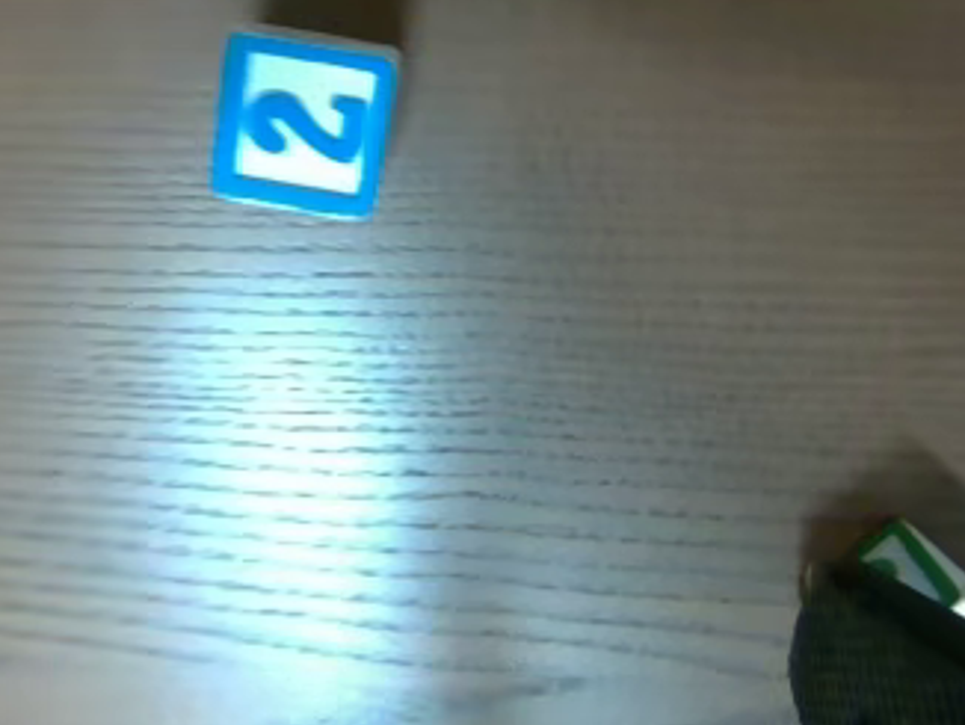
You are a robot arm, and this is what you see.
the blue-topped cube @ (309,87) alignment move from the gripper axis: 0.01 m to the left and 0.03 m up
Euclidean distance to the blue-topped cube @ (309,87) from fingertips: 0.09 m
